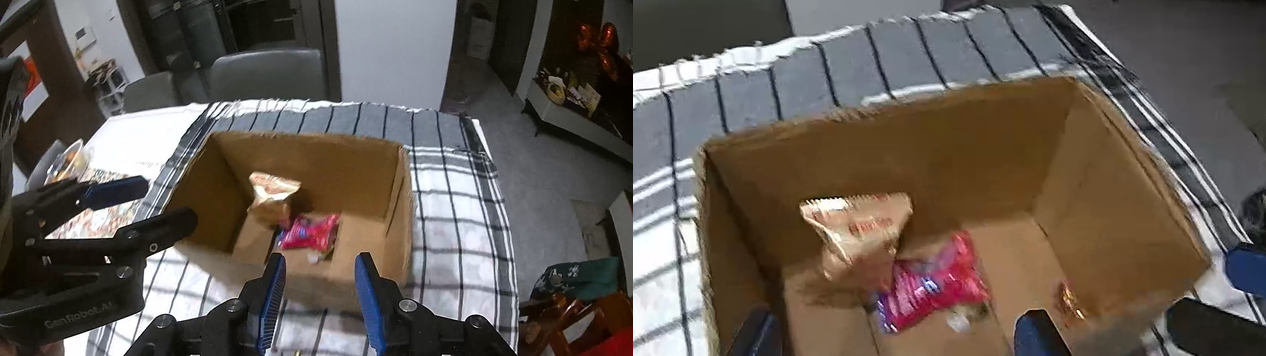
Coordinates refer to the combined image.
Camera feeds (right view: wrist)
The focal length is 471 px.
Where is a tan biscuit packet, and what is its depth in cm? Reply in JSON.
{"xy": [862, 238], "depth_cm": 28.5}
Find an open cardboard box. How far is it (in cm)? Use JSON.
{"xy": [1125, 169], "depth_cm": 24.9}
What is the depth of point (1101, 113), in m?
0.258
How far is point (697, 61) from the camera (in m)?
0.518
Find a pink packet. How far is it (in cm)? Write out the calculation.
Location: (934, 283)
Edge pixels: (875, 301), (977, 266)
Apparent span = √((977 − 875)² + (301 − 266)²) = 108 px
Real span ≈ 7.6 cm
Distance from the camera = focal length × real span / apparent span = 471 × 7.6 / 108 = 33.1 cm
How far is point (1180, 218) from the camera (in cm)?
21.1
